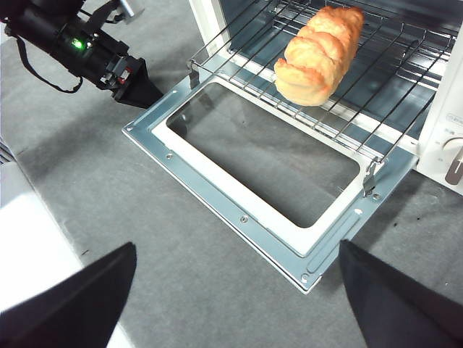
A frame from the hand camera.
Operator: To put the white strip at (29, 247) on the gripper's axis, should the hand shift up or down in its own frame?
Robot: down
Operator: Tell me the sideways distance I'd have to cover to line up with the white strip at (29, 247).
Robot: left: 24.9 centimetres
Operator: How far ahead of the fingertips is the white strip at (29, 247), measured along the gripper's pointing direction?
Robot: about 23.0 centimetres
